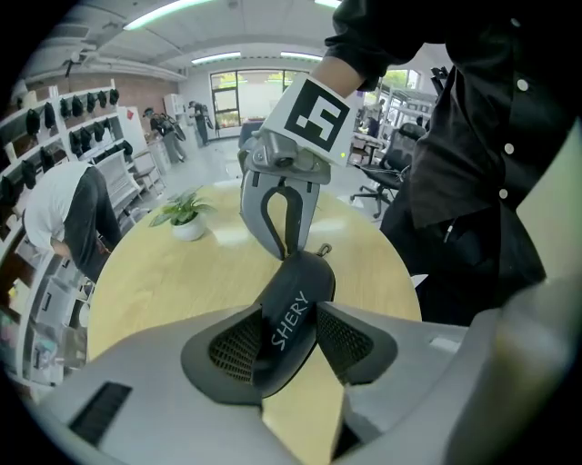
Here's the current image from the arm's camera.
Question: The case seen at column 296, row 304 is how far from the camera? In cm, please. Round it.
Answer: approximately 12 centimetres

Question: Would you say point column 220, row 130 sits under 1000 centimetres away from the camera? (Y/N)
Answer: Y

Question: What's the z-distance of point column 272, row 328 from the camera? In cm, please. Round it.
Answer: approximately 11 centimetres

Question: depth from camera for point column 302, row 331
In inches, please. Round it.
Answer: approximately 4 inches

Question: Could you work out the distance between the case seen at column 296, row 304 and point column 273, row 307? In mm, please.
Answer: approximately 21 millimetres

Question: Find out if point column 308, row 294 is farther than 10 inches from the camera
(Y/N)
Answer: N

